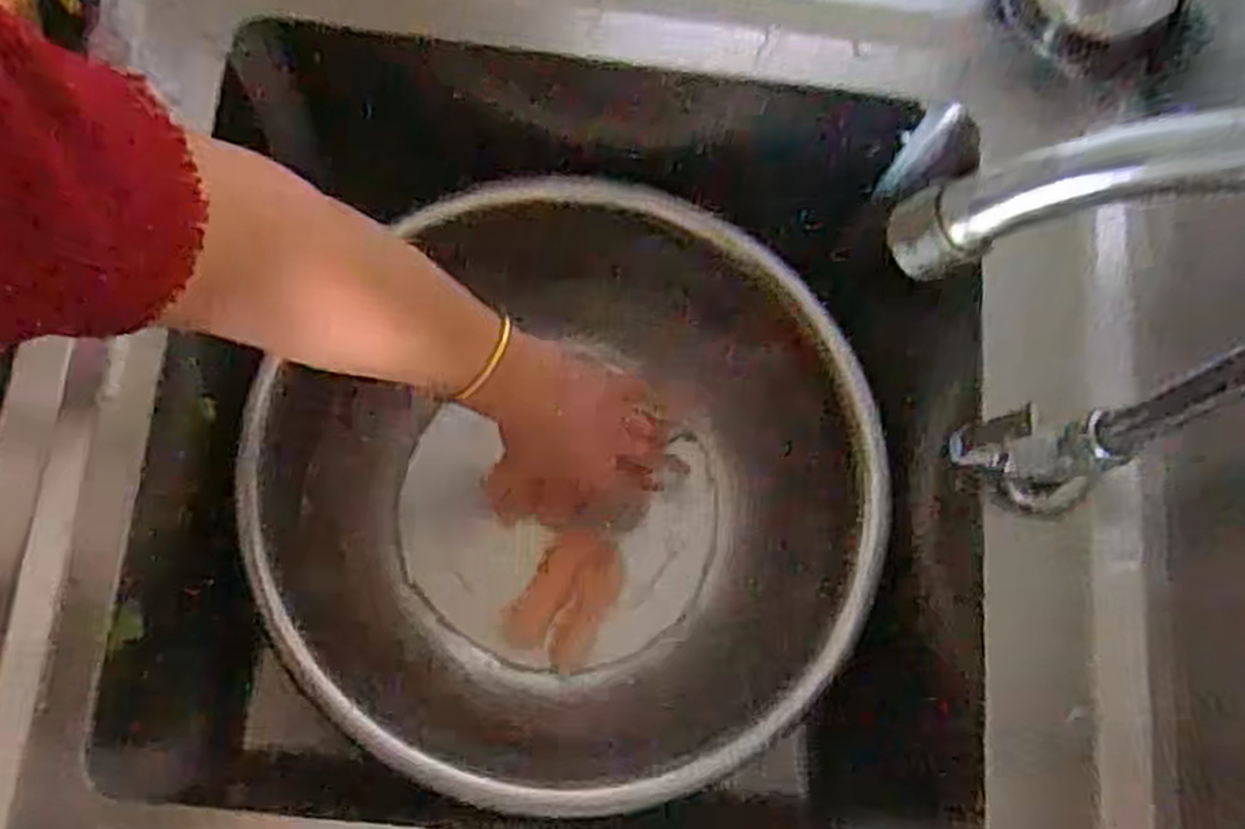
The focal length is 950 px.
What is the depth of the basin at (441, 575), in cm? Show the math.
Opposite edges: (236, 506), (894, 506)
True size: about 42.6 cm
Apparent size = 894 - 236 = 658 px
Distance from the camera = focal length * true size / apparent size = 950 * 42.6 / 658 = 61.5 cm
